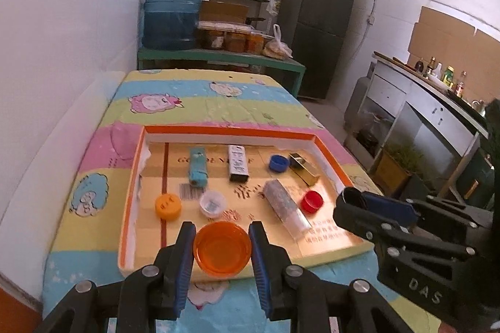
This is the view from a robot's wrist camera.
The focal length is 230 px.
Which has the larger distance to the camera, the yellow-orange cap @ (167, 204) or the orange cap @ (222, 247)?
a: the yellow-orange cap
b: the orange cap
Answer:
a: the yellow-orange cap
distance camera the blue cap @ (279, 162)
a: 17.6 cm
b: 34.6 cm
Answer:
b: 34.6 cm
For this image, determine the depth of the red cap @ (312, 200).
a: 8.9 cm
b: 16.1 cm
c: 4.9 cm
d: 29.1 cm
Answer:
d: 29.1 cm
In this image, is the yellow-orange cap @ (167, 204) narrower than 7 cm?
a: Yes
b: No
Answer:
a: Yes
